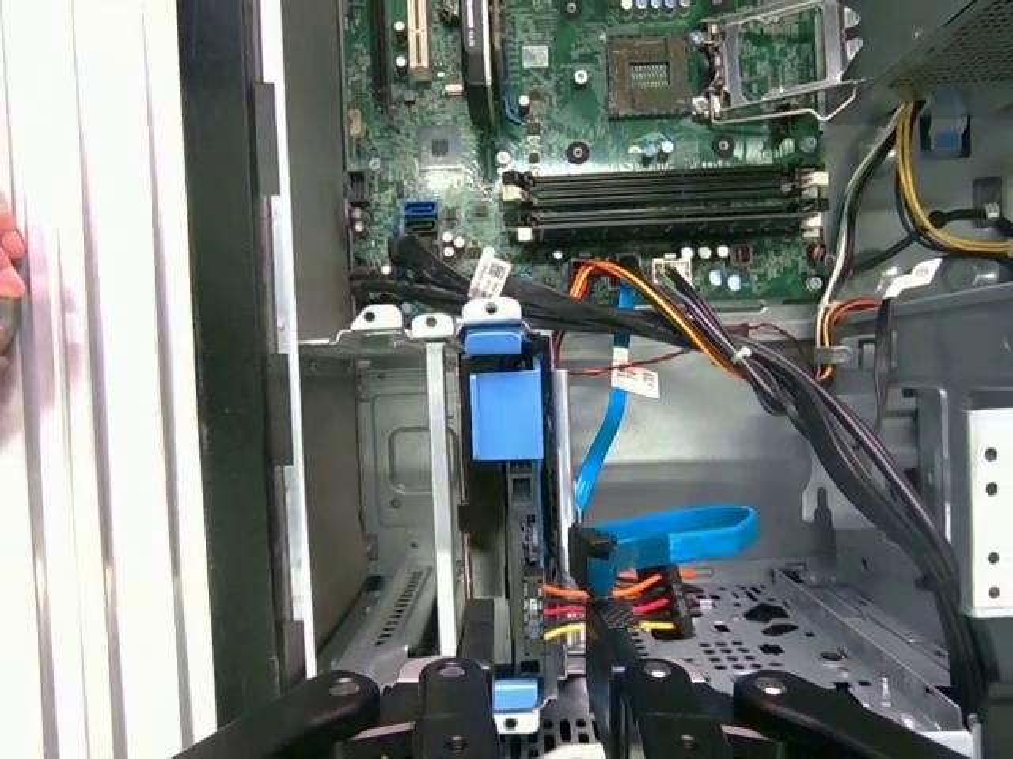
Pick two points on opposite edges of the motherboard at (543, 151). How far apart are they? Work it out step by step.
Physical size ~ 24.4 cm
Opposite edges: (349, 151), (820, 151)
Apparent size = 820 - 349 = 471 px
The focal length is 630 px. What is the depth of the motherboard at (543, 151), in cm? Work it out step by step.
Depth = focal length * physical size / apparent size = 630 * 24.4 / 471 = 32.6 cm
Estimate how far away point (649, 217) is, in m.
0.312
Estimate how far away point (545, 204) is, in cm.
31.6
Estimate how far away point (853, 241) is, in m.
0.320
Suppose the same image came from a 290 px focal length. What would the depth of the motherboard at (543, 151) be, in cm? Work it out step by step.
Depth = focal length * physical size / apparent size = 290 * 24.4 / 471 = 15.0 cm
